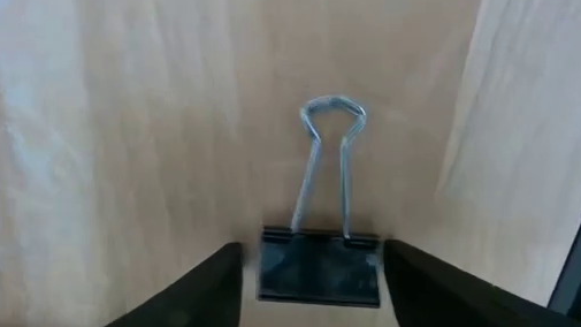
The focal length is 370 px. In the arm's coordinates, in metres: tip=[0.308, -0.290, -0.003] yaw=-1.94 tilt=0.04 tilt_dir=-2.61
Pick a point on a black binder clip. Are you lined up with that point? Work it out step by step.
Black binder clip: pixel (318, 264)
Going straight down, the gripper lands at: (311, 252)
Offset right in the picture ≈ 0.001 m
Offset up in the picture ≈ 0.003 m
Picture right, in the arm's axes = (cos(yaw), sin(yaw)) = (cos(-1.94), sin(-1.94)) = (-0.361, -0.933)
Picture up, in the arm's axes = (-sin(yaw), cos(yaw)) = (0.933, -0.361)
Move = offset right * picture right + offset up * picture up = 0.001 * (-0.361, -0.933) + 0.003 * (0.933, -0.361) = (0.002, -0.002) m
Target = tip + move = (0.308, -0.290) + (0.002, -0.002) = (0.310, -0.292) m
Length of the move = sqrt(0.002^2 + (-0.002)^2) = 0.003 m
Lined up (within 0.02 m)? 0.003 < 0.02, so yes
